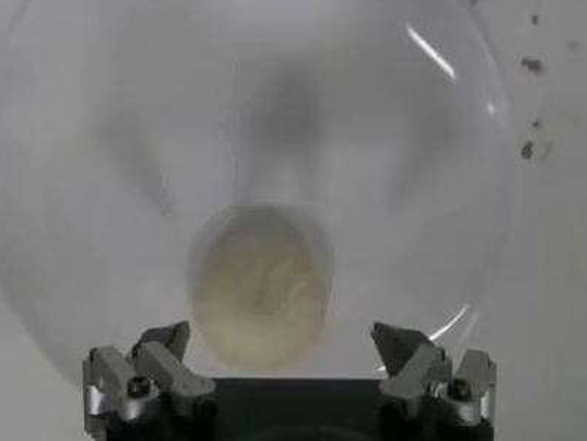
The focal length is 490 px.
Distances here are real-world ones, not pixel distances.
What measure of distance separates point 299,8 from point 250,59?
0.041 metres

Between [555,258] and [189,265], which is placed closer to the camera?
[189,265]

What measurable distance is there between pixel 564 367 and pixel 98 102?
351mm

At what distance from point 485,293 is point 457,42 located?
15.8 centimetres

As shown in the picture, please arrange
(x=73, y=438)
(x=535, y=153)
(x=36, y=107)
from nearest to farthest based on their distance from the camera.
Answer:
(x=36, y=107) < (x=73, y=438) < (x=535, y=153)

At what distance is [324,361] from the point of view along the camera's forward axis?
12.26 inches

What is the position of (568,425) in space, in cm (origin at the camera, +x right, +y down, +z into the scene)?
(19.2, 14.4, 35.5)

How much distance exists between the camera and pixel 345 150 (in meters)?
0.307

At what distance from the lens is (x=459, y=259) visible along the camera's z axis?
31.7 cm

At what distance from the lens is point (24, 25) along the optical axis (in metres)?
0.265

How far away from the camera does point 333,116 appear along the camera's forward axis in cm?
30.3

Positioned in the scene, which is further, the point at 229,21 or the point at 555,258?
the point at 555,258

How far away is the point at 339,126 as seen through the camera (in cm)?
30.5

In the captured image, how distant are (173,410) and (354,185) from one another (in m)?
0.196

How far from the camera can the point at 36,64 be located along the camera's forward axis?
0.855 feet

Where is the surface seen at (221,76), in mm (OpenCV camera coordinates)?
(-43, -85, 288)

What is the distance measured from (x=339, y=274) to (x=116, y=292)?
137 mm

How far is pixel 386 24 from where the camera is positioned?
0.968 feet

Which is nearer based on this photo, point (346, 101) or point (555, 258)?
point (346, 101)

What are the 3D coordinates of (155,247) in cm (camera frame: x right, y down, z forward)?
(-8.3, 1.6, 28.9)

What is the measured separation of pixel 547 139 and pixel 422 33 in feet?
0.375

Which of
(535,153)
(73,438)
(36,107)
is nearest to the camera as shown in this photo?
(36,107)

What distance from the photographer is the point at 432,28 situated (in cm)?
29.4
